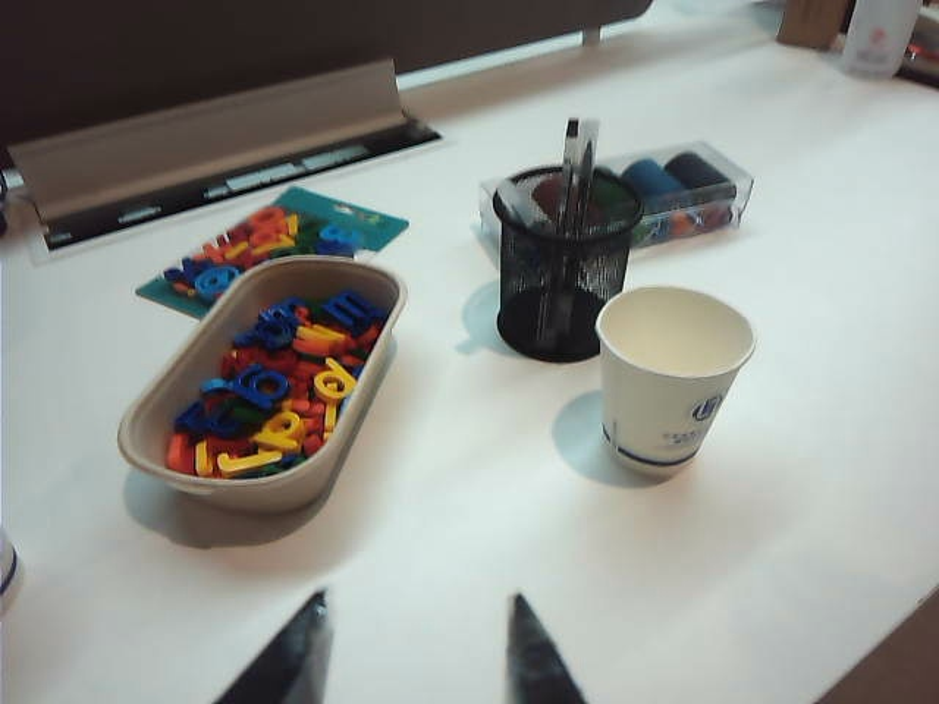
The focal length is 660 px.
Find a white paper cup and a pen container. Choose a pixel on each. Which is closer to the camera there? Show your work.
White paper cup: at (671, 377), depth ≈ 30.0 cm
Pen container: at (564, 264), depth ≈ 38.4 cm
Depths: 30.0 < 38.4
Answer: white paper cup
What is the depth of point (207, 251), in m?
0.52
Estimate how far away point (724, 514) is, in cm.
34.6
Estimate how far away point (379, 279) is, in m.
0.43
